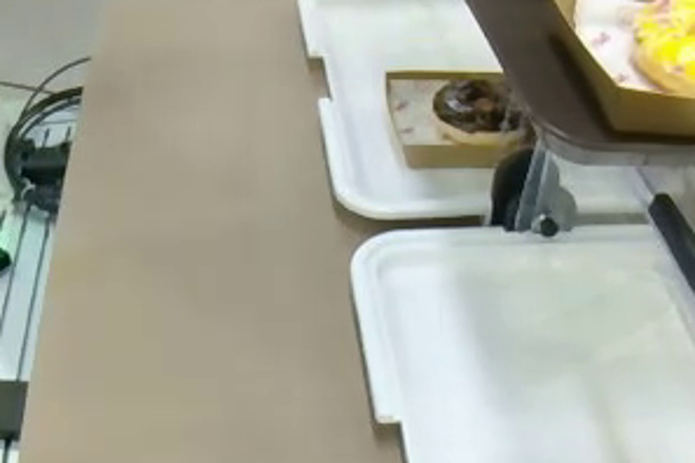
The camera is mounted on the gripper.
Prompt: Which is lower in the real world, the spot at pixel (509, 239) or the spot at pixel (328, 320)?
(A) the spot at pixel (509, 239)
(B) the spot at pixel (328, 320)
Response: (B) the spot at pixel (328, 320)

